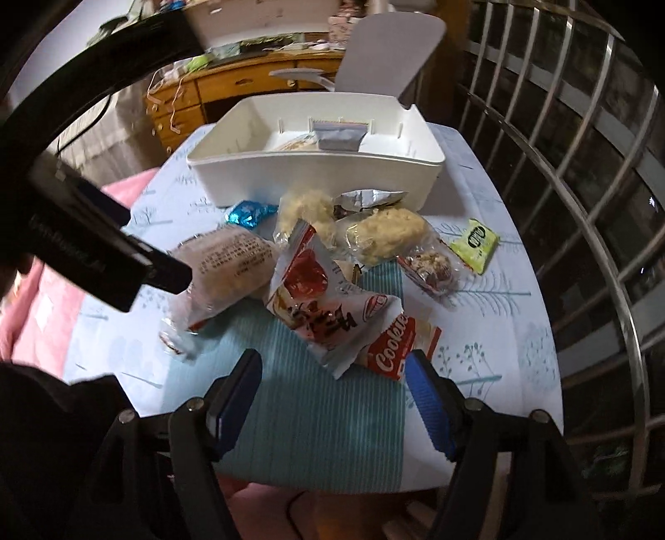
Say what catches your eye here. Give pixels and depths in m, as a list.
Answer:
- counter (498, 332): 0.234 m

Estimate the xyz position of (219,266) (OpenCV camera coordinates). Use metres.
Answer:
(-0.095, -0.017, 0.198)

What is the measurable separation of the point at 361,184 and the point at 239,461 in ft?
1.027

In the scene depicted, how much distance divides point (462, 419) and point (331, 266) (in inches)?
5.31

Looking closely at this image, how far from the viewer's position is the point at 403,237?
0.258 metres

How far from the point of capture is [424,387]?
95mm

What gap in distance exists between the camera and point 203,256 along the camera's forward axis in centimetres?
19.9

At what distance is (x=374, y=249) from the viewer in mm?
263

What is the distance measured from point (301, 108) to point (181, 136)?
1129 mm

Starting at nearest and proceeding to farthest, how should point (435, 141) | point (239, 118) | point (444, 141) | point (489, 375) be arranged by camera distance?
point (489, 375) → point (435, 141) → point (239, 118) → point (444, 141)

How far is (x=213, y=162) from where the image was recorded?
0.248 metres

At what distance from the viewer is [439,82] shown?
2.035ft

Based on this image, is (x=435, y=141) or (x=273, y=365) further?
(x=435, y=141)

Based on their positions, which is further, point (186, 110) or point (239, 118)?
point (186, 110)

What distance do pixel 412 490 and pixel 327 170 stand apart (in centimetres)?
33.3

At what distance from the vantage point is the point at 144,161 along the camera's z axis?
106.2 cm

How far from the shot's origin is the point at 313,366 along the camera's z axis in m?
0.221

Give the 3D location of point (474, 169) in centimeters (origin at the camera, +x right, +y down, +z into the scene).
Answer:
(26.8, -22.2, 39.4)
